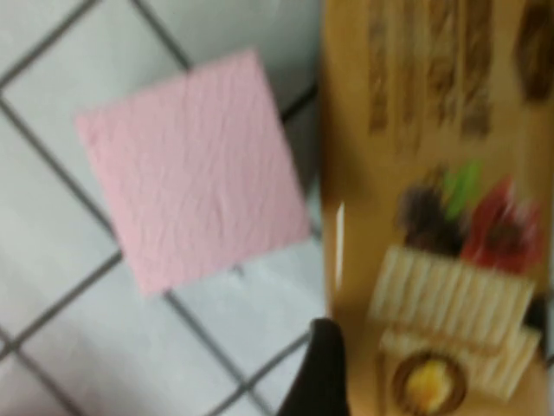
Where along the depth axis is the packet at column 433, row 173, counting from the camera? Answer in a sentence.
Its depth is about 0.116 meters.

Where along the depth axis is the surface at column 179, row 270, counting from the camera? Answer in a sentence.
Its depth is about 0.110 meters.

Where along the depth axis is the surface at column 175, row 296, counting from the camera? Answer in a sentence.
Its depth is about 0.145 meters.

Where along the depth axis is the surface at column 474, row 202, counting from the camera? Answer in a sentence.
Its depth is about 0.117 meters.

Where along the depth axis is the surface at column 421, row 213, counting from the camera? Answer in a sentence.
Its depth is about 0.117 meters.

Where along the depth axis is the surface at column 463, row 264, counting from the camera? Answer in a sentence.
Its depth is about 0.118 meters.

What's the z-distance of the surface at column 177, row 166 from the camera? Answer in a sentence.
That's 0.106 meters.

